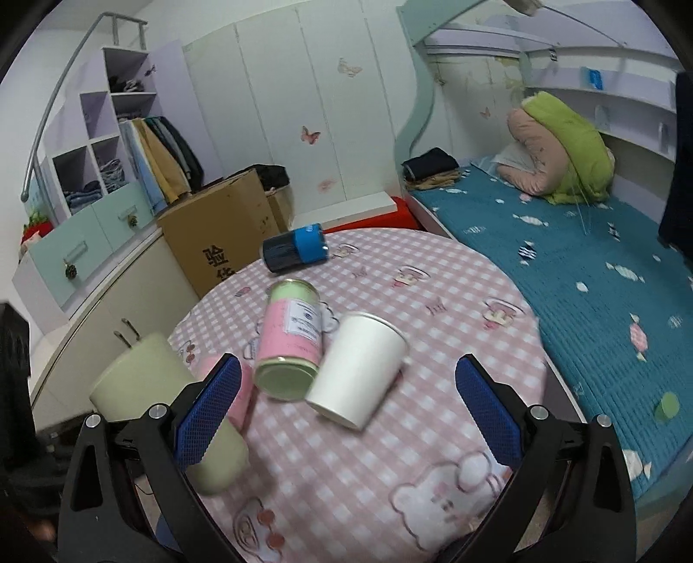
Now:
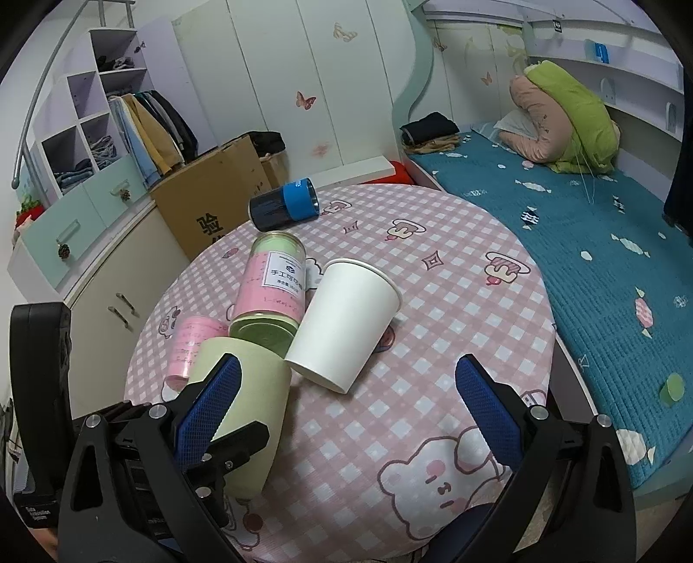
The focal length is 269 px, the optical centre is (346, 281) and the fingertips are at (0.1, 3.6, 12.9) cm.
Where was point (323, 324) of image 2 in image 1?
[340, 369]
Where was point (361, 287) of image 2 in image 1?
[373, 338]
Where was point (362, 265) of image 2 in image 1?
[374, 318]
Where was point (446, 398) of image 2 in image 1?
[448, 429]
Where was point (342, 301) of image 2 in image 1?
[359, 350]
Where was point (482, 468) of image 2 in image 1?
[480, 488]
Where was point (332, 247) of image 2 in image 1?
[342, 292]
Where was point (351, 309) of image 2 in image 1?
[366, 358]
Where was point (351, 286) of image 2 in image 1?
[365, 337]
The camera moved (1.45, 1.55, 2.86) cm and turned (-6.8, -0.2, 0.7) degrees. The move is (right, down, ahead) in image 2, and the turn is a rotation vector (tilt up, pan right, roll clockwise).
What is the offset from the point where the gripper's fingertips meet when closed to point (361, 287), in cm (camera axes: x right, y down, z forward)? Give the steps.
Match in image 1: (373, 338)
Lens distortion: small
Without the rotation = (373, 338) rotated by (6.8, 0.2, -0.7) degrees = (374, 305)
Shift in y = 305 − 287 = 18 px
Pixels from centre = 305 − 281 = 24 px
Depth = (focal length × move down − pixels from centre × move ahead) / shift = (269 × 1.55 − 24 × 2.86) / 18 = (416.95 − 68.64) / 18 = 348.31 / 18 = 19.4 cm
Right of the camera = (x − centre x) × depth / focal length = (361 − 346) × 19.4 / 269 = 1.1 cm
Down from the camera = (y − centre y) × depth / focal length = (287 − 281) × 19.4 / 269 = 0.4 cm
Offset = (right, down, depth) − fingertips = (1.1, 0.4, 19.4) − (0.1, 3.6, 12.9) = (1.0, -3.2, 6.5) cm
Between the fingers? no
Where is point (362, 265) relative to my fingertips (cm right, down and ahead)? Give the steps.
Match in image 1: (374, 318)
Lens distortion: small
Without the rotation = (374, 318) rotated by (6.8, 0.2, -0.7) degrees = (375, 286)
Shift in y = 286 − 265 = 21 px
Pixels from centre = 286 − 281 = 5 px
Depth = (focal length × move down − pixels from centre × move ahead) / shift = (269 × 1.55 − 5 × 2.86) / 21 = (416.95 − 14.3) / 21 = 402.65 / 21 = 19.2 cm
Right of the camera = (x − centre x) × depth / focal length = (362 − 346) × 19.2 / 269 = 1.1 cm
Down from the camera = (y − centre y) × depth / focal length = (265 − 281) × 19.2 / 269 = -1.1 cm
Offset = (right, down, depth) − fingertips = (1.1, -1.1, 19.2) − (0.1, 3.6, 12.9) = (1.0, -4.7, 6.3) cm
Between the fingers? no
